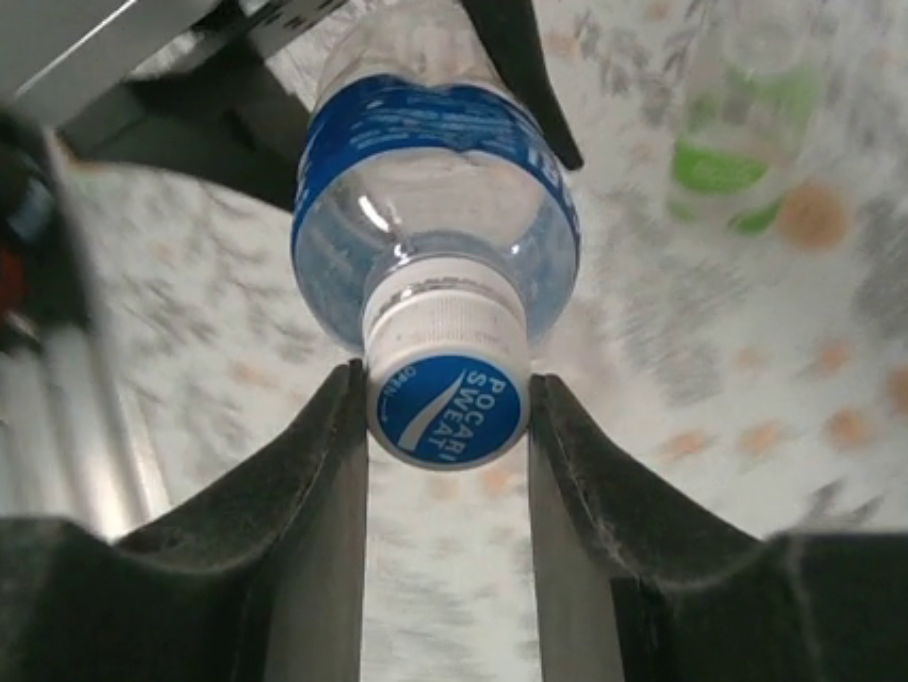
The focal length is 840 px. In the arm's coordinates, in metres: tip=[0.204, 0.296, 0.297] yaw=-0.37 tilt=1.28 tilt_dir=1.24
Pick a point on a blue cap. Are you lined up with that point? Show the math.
Blue cap: pixel (446, 410)
Where the gripper would land if lowered vertically: (454, 387)
Offset right in the picture ≈ -0.001 m
Offset up in the picture ≈ -0.007 m
Picture right, in the arm's axes = (cos(yaw), sin(yaw)) = (cos(-0.37), sin(-0.37)) = (0.932, -0.362)
Picture up, in the arm's axes = (-sin(yaw), cos(yaw)) = (0.362, 0.932)
Move = offset right × picture right + offset up × picture up = -0.001 × (0.932, -0.362) + (-0.007) × (0.362, 0.932) = (-0.003, -0.006) m
Goal = tip + move = (0.204, 0.296) + (-0.003, -0.006) = (0.201, 0.290) m
Distance to move = √((-0.003)² + (-0.006)²) = 0.007 m
Lined up (within 0.02 m)? 0.007 < 0.02, so yes
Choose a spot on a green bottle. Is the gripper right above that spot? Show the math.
Green bottle: pixel (740, 126)
Where the gripper would land if lowered vertically: (454, 387)
Offset right in the picture ≈ 0.099 m
Offset up in the picture ≈ 0.160 m
Picture right, in the arm's axes = (cos(yaw), sin(yaw)) = (cos(-0.37), sin(-0.37)) = (0.932, -0.362)
Picture up, in the arm's axes = (-sin(yaw), cos(yaw)) = (0.362, 0.932)
Move = offset right × picture right + offset up × picture up = 0.099 × (0.932, -0.362) + 0.160 × (0.362, 0.932) = (0.150, 0.113) m
Goal = tip + move = (0.204, 0.296) + (0.150, 0.113) = (0.354, 0.409) m
Distance to move = √(0.150² + 0.113²) = 0.188 m
Lined up (within 0.02 m)? 0.188 ≥ 0.02, so no
